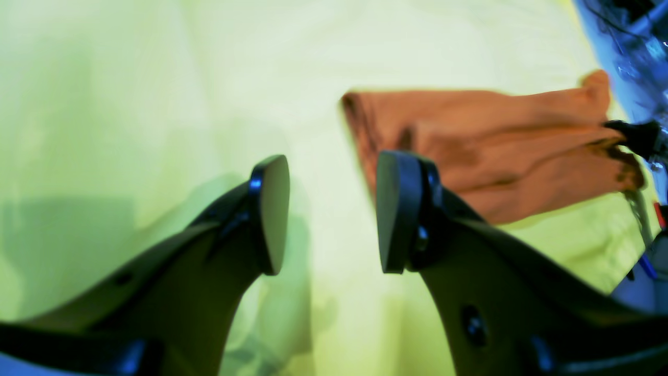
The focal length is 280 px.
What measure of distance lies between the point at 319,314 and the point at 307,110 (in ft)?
0.485

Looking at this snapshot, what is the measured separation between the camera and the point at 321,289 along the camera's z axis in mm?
188

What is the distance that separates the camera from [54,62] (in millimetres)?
157

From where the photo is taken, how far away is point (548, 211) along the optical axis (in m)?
0.334

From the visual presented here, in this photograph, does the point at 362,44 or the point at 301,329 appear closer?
the point at 301,329

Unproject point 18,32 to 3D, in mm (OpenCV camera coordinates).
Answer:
(-180, -89, 153)

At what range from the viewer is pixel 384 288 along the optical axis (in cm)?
20.9

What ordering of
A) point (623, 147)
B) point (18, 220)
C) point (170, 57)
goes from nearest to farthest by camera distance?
point (18, 220)
point (170, 57)
point (623, 147)

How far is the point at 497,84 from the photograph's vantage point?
1.202 feet

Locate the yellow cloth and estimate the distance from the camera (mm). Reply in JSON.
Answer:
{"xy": [130, 78], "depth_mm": 172}

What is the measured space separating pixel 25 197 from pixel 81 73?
0.246ft

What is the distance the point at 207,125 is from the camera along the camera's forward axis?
0.185 m

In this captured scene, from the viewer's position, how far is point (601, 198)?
1.335ft

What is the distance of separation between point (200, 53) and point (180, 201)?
10.6 cm

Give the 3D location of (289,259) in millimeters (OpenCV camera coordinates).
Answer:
(-33, 44, 184)

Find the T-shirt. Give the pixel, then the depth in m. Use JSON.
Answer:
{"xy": [496, 151], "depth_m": 0.303}

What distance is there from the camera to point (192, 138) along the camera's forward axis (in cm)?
17.9

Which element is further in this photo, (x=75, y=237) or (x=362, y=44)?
(x=362, y=44)

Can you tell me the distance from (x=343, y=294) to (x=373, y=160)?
10.6 cm
